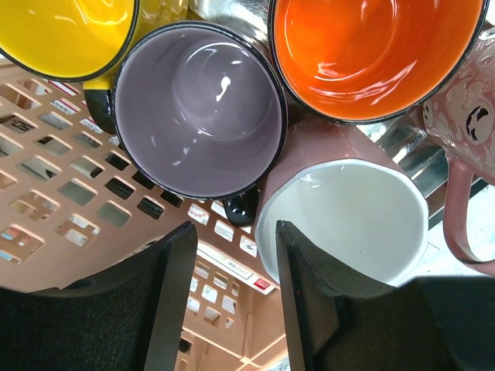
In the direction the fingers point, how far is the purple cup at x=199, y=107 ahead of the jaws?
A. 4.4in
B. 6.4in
A.

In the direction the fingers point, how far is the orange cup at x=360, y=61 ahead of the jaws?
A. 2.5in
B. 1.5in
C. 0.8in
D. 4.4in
D.

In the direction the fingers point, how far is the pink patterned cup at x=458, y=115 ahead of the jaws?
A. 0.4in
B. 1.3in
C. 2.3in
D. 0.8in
C.

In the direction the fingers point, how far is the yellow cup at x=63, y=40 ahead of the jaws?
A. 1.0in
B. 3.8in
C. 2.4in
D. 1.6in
B.

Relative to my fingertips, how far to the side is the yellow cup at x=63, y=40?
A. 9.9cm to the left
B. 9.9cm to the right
A.

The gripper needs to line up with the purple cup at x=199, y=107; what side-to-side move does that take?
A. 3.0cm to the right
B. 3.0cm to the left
B.

